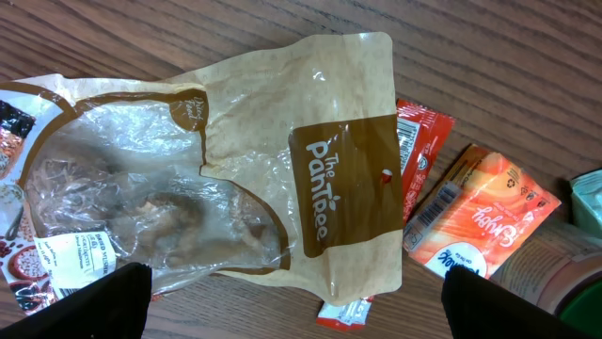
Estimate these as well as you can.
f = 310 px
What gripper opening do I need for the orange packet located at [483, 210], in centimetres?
The orange packet located at [483, 210] measures 7.3 centimetres across.
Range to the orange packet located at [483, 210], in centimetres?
In this image, the depth of the orange packet located at [483, 210] is roughly 16.6 centimetres.
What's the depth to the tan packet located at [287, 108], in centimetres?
The distance between the lens and the tan packet located at [287, 108] is 15.0 centimetres.
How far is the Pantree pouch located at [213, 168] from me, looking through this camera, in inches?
The Pantree pouch located at [213, 168] sits 6.3 inches from the camera.
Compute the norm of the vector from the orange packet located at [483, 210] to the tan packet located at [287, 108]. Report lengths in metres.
The 3D distance between the orange packet located at [483, 210] and the tan packet located at [287, 108] comes to 0.120 metres.
